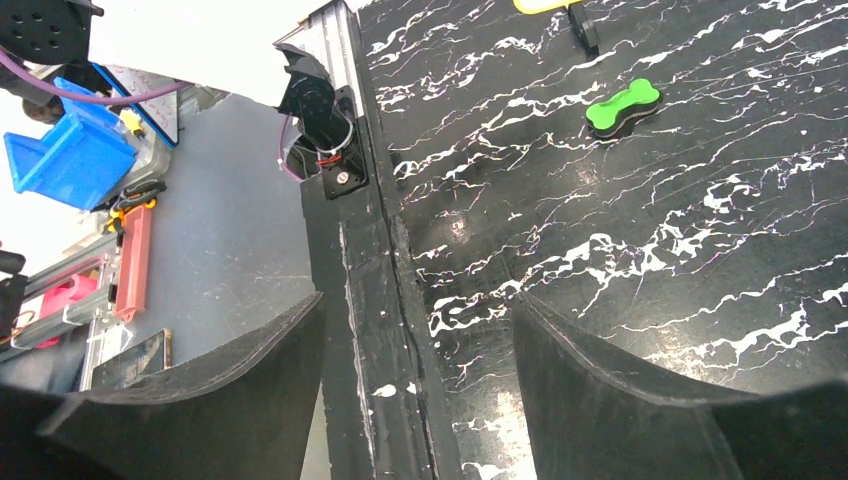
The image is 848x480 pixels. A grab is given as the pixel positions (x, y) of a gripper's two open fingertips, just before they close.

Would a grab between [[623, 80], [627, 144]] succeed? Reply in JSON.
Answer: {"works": true}

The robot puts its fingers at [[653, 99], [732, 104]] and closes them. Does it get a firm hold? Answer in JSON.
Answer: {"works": false, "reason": "finger_hits_object"}

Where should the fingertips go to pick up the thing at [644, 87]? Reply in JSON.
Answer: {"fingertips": [[608, 94], [640, 132]]}

